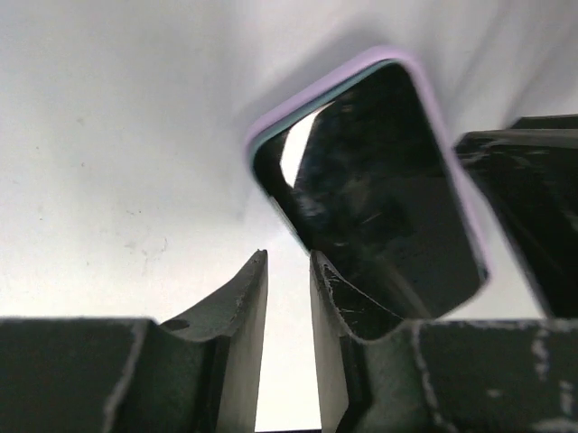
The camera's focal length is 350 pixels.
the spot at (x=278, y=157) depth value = 14.4 centimeters.
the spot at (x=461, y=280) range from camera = 19.5 centimeters.
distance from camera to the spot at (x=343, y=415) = 7.0 centimeters.
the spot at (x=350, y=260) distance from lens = 17.4 centimeters.
